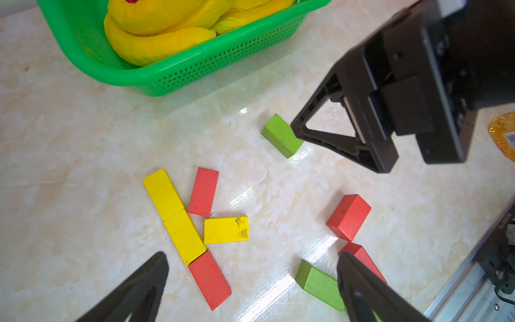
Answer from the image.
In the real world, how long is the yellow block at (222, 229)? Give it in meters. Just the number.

0.059

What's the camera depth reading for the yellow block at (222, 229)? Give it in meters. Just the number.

0.243

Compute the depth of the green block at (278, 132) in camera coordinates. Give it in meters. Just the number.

0.272

